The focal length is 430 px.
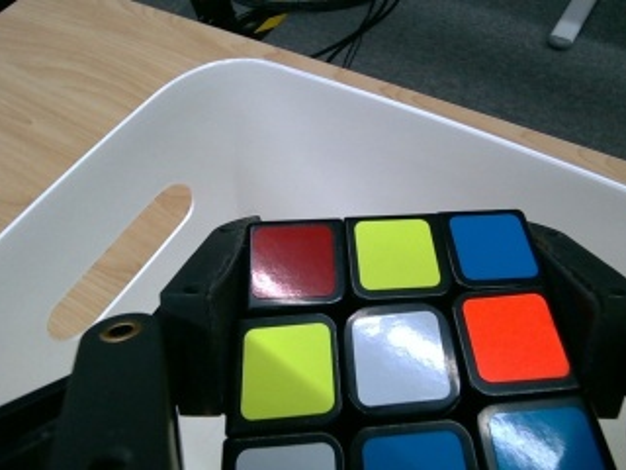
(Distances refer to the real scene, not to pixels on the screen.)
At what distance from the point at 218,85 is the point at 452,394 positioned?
15.8 cm

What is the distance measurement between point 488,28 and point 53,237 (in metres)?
1.494

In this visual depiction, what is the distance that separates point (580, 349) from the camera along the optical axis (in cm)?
7.1

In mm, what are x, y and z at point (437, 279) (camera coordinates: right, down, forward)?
(25, 9, 84)

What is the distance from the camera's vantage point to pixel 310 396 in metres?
0.073

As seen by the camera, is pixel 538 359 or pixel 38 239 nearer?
pixel 538 359

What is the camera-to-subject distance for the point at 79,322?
300 millimetres

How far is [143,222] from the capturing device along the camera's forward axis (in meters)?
0.333

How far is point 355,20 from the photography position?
142.5cm

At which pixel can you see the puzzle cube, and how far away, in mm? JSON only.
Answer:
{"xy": [396, 343], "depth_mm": 77}

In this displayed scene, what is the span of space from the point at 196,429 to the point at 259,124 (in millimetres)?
174

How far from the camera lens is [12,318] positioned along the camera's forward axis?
0.162 meters

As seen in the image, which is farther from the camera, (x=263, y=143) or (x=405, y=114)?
(x=263, y=143)

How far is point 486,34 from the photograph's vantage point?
51.64 inches

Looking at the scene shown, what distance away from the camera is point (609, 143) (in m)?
1.049

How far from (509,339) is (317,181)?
15.6cm

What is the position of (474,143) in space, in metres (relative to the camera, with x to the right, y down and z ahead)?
(0.057, -0.032, 0.144)

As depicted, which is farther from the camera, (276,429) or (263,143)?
(263,143)
